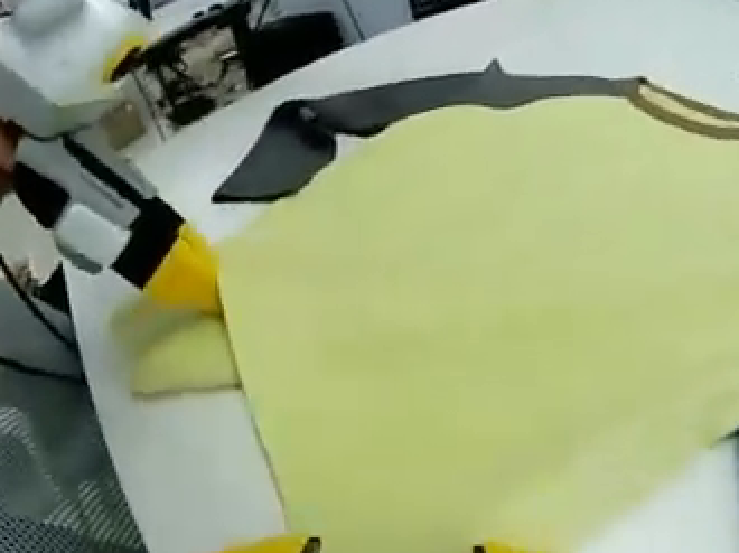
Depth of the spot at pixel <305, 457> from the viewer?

173 millimeters

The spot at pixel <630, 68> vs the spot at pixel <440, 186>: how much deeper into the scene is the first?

97 millimeters

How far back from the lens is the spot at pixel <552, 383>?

166 millimeters

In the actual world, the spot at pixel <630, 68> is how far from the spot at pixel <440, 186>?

277 millimeters

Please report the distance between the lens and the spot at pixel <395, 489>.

154 millimeters

